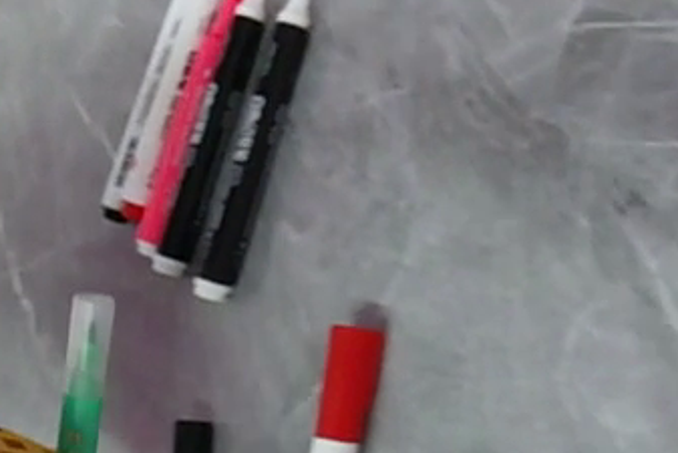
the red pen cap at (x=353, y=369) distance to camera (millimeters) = 280
